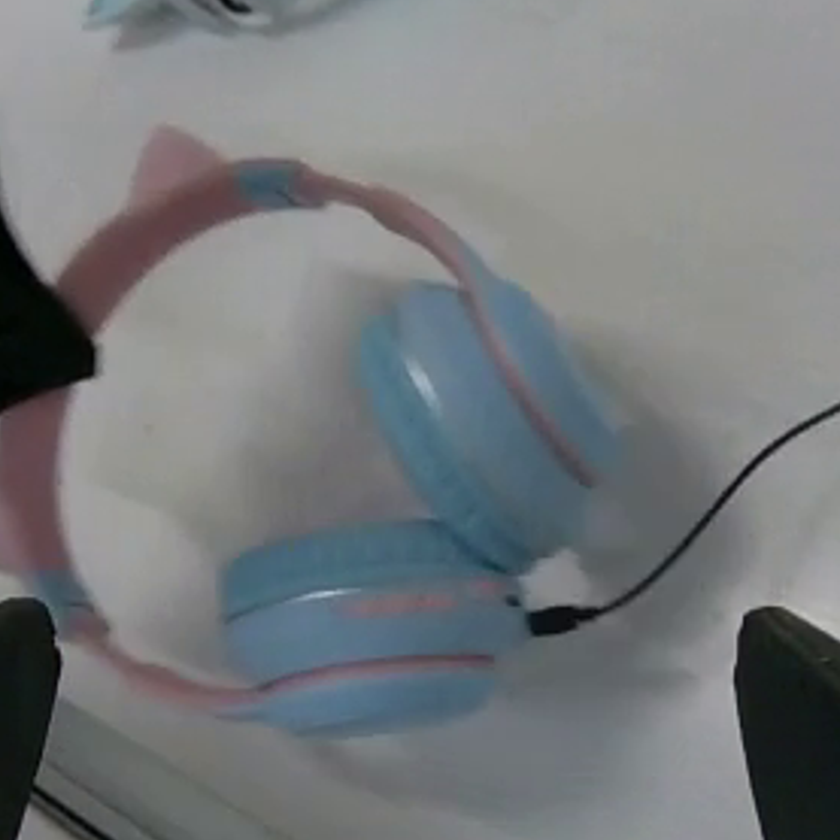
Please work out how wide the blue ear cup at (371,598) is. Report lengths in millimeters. Roughly 56 millimeters
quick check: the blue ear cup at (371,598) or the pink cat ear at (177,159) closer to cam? The blue ear cup
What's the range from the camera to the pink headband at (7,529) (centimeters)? Roughly 40.2 centimeters
